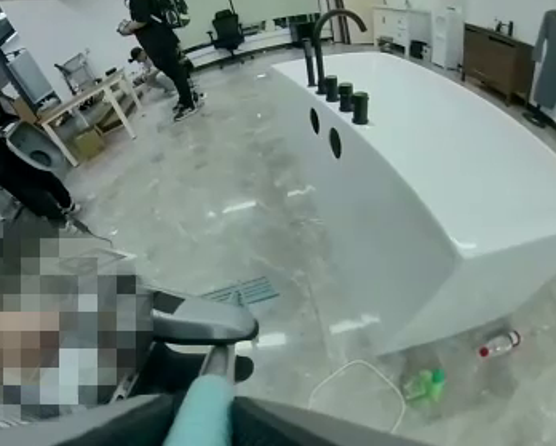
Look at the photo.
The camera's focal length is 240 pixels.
The spot at (353,275) is at a depth of 94.3 centimeters.
Measured from the camera, the spot at (230,125) is 227.3 centimeters away.
Straight-line distance, the spot at (326,117) to the spot at (403,203): 47.7 centimeters.
From where the picture was taken, the spot at (337,91) is about 85.5 centimeters away.
In camera coordinates, the spot at (326,117) has a depth of 89.6 centimeters.
In this image, the spot at (267,366) is behind the spot at (403,203) by roughly 21.4 centimeters.
